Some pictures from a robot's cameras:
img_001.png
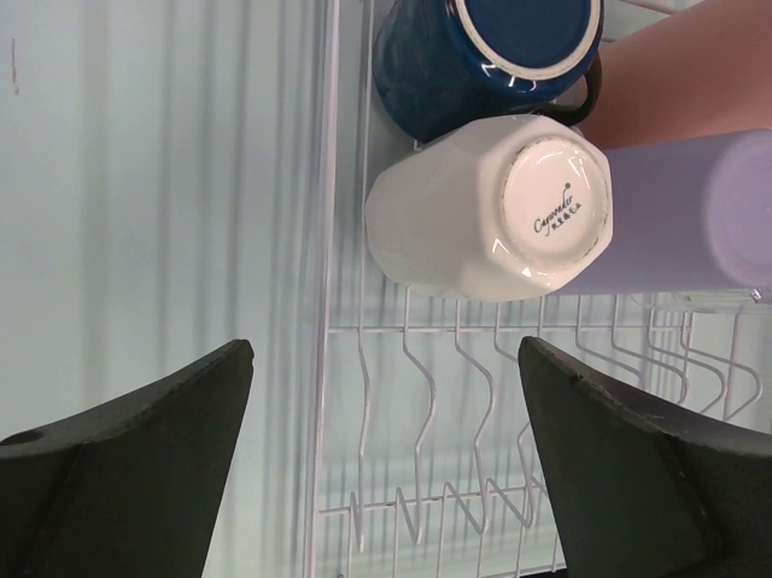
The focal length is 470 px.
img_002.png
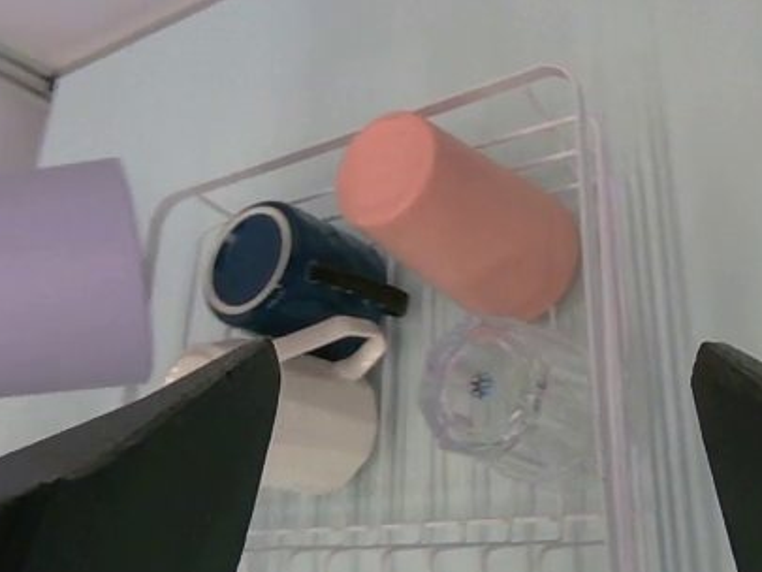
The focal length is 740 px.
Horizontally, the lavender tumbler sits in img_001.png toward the right.
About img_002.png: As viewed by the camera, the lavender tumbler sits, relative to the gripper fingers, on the left.
